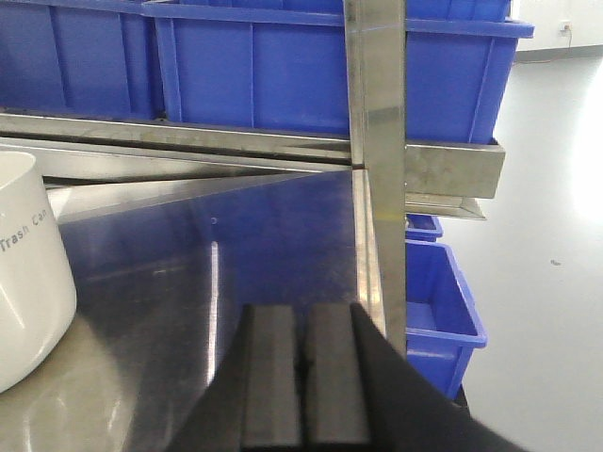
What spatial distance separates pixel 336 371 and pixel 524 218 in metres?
2.320

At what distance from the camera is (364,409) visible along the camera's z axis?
8.5 centimetres

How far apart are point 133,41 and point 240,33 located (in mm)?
138

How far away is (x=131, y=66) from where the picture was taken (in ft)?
1.993

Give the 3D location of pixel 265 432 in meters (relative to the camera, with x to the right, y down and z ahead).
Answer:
(-0.005, 0.034, 0.072)

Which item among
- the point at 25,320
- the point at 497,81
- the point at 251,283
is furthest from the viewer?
the point at 497,81

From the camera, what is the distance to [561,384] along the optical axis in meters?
1.319

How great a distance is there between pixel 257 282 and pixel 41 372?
146mm

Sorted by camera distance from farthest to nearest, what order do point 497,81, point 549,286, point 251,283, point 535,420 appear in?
point 549,286
point 535,420
point 497,81
point 251,283

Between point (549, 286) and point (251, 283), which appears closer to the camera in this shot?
point (251, 283)

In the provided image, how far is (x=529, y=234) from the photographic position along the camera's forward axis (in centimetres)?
205.3

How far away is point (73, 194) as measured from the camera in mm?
547

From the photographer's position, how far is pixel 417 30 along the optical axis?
21.32 inches

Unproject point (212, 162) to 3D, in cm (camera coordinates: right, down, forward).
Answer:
(-10.6, -6.0, 57.6)

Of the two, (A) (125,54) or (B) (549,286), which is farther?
(B) (549,286)

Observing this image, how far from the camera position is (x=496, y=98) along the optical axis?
585mm

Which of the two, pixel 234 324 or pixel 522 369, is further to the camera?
pixel 522 369

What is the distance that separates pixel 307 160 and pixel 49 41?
0.394 m

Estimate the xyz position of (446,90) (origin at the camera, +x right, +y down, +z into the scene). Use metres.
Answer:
(0.184, -0.150, 0.584)

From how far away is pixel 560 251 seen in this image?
1918 mm

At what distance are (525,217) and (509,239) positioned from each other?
258mm

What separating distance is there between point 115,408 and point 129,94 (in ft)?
1.573

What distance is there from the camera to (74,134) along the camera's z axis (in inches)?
23.60
